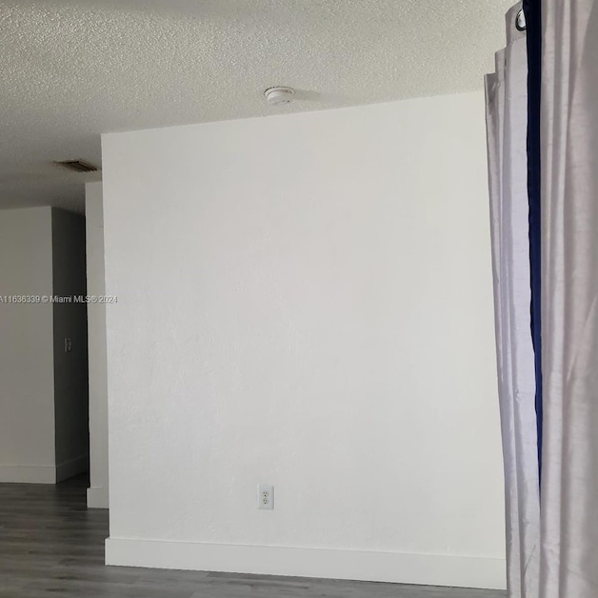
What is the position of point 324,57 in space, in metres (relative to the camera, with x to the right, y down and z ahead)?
(0.10, -0.99, 2.66)

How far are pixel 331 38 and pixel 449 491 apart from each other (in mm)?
2141

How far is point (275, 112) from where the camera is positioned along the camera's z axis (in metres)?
3.38

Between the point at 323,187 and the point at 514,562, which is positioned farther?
the point at 323,187

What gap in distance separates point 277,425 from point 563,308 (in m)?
2.46

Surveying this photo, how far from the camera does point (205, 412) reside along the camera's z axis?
3.47 metres

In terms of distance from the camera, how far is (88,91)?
2.97 m

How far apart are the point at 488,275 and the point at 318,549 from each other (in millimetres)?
1613

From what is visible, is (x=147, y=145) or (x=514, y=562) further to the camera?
(x=147, y=145)

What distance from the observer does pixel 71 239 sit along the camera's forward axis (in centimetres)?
606

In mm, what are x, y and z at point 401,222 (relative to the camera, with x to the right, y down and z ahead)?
(511, -383, 3257)

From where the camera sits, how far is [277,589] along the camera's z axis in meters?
3.13

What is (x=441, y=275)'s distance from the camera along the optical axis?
10.5ft

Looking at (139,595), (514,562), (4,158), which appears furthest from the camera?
(4,158)

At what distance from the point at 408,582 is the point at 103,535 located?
1972 millimetres

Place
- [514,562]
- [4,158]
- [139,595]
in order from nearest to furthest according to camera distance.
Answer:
[514,562] → [139,595] → [4,158]

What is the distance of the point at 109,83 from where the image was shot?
287cm

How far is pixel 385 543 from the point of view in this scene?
3231mm

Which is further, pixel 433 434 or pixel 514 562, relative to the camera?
pixel 433 434

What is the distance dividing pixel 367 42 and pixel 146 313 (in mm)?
1869

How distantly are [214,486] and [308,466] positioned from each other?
52 cm

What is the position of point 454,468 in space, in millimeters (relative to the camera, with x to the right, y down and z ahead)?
(758, 828, 3172)

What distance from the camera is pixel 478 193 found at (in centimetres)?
317
